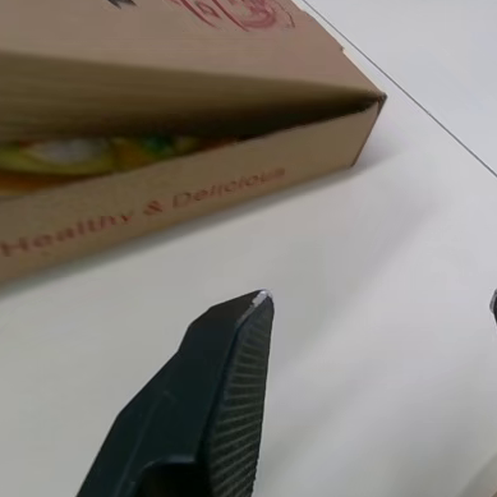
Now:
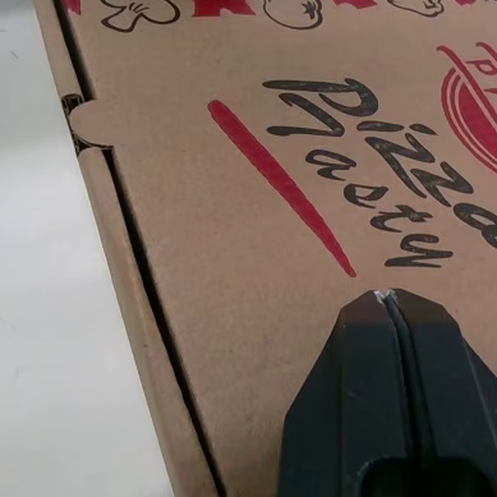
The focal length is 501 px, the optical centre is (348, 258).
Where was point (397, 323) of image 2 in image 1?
out of view
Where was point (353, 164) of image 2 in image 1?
out of view
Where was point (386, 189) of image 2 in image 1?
out of view
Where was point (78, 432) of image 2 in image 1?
out of view
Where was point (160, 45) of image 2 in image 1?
out of view
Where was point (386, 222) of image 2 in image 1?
out of view
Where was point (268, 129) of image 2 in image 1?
out of view
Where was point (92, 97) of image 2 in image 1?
out of view
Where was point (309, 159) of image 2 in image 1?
out of view
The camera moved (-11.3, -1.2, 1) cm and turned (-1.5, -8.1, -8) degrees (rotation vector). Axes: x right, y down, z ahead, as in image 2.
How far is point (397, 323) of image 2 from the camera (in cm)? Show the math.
Match in image 1: out of view, so can't triangulate
Estimated depth ≈ 8.4 cm
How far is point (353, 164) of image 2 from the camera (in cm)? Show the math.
Match in image 1: out of view, so can't triangulate
Estimated depth ≈ 12.6 cm
